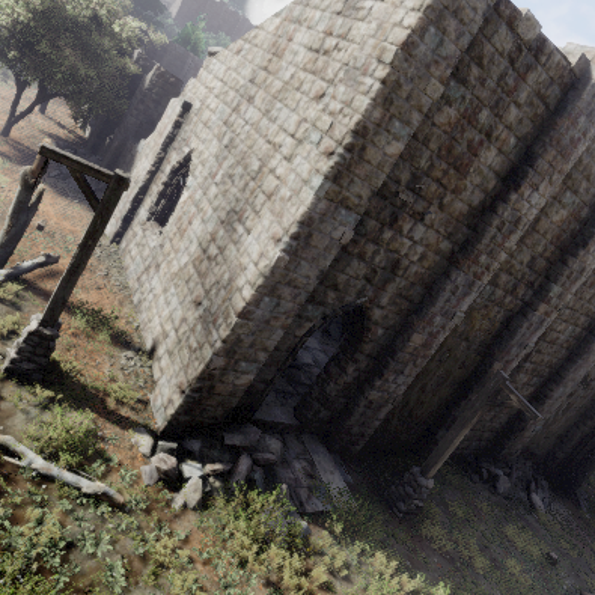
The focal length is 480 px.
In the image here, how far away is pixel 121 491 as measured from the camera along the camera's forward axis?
372 inches

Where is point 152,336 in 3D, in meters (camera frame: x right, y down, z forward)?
(-3.92, 0.99, 13.62)

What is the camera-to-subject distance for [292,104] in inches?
435

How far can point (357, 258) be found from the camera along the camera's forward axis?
10934 millimetres

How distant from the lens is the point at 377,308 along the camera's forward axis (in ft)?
39.9

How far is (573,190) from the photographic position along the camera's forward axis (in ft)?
41.5

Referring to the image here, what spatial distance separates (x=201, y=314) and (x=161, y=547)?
4.85m

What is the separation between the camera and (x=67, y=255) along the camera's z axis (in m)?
15.7

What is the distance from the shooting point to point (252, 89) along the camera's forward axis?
13.0 meters

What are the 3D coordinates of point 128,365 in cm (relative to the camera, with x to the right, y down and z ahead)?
(-418, 161, 1256)

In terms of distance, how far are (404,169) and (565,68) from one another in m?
4.49

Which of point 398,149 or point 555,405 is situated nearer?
point 398,149

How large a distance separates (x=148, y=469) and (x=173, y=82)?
54.7 feet

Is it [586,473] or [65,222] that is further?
[586,473]

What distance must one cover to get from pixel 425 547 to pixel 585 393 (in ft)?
39.6

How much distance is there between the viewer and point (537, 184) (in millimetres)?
11318

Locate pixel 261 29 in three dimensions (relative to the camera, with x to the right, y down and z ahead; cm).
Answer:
(-106, -791, 1346)

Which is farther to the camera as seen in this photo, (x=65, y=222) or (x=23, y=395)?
(x=65, y=222)

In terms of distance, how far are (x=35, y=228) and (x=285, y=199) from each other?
10.3 metres

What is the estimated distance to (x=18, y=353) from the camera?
1017 centimetres

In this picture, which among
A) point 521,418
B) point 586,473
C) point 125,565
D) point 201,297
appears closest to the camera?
point 125,565

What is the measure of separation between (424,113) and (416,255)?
3738mm

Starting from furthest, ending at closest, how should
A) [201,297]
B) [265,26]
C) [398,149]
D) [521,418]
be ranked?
[521,418] > [265,26] > [201,297] > [398,149]
